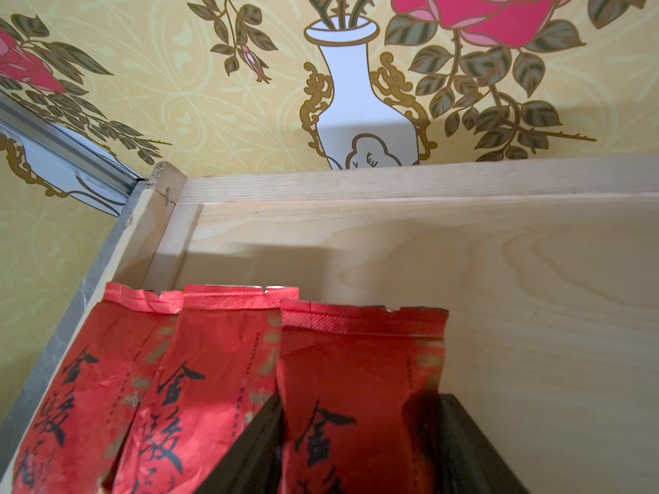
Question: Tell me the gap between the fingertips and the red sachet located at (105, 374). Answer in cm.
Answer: About 10.7 cm.

